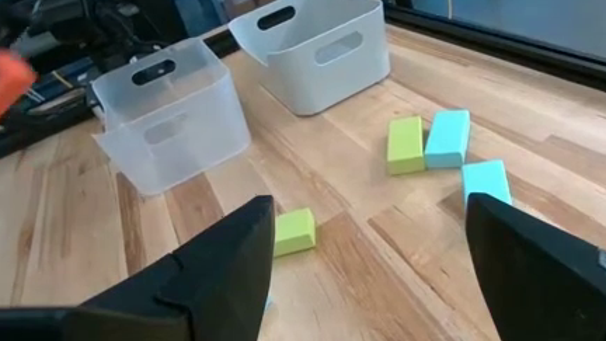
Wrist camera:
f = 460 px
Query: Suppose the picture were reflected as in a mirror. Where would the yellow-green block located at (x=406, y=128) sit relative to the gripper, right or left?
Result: left
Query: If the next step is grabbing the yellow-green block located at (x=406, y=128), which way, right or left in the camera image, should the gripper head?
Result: right
